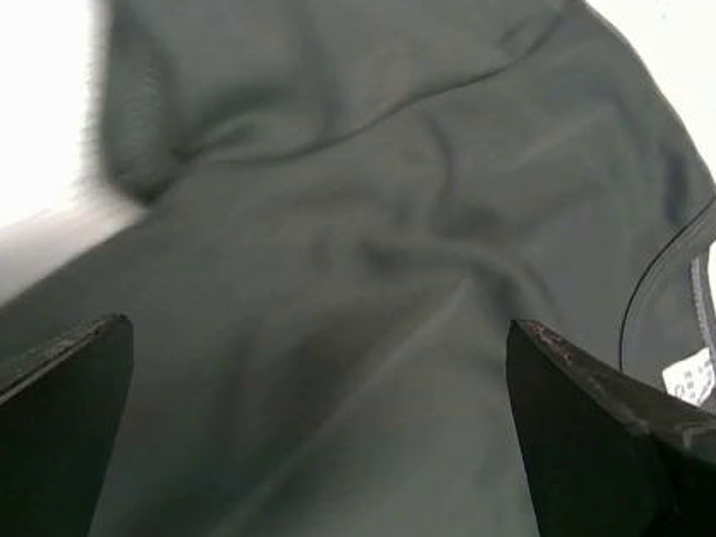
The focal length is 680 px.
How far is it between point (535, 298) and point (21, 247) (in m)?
0.190

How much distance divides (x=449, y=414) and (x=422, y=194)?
0.280ft

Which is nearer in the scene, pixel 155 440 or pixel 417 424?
pixel 155 440

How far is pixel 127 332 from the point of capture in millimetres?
151

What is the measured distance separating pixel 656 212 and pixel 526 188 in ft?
0.252

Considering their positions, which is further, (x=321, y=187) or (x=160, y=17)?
(x=321, y=187)

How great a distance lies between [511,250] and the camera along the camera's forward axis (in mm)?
268

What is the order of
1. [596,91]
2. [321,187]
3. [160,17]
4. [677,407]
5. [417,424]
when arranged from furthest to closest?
[596,91], [417,424], [321,187], [160,17], [677,407]

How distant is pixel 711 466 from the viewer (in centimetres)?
7.0

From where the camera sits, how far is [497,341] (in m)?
0.268

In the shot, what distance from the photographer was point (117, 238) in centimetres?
19.8

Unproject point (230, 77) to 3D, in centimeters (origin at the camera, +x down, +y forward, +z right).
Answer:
(-6.0, 21.0, -4.0)

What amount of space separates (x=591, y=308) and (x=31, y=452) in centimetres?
24.1

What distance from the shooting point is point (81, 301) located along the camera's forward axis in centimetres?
19.5

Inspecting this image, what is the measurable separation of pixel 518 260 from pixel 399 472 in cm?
9.4

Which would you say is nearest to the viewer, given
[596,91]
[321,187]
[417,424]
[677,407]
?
[677,407]

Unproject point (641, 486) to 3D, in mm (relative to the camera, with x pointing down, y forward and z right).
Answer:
(27, 83, 34)

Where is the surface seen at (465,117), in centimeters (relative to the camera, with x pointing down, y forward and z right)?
(-5.7, 25.2, 4.0)

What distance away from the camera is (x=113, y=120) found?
195 mm

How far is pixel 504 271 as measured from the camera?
10.51 inches

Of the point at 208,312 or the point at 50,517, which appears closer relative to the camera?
the point at 50,517

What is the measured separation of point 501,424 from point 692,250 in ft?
0.430

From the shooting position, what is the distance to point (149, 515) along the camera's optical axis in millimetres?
210
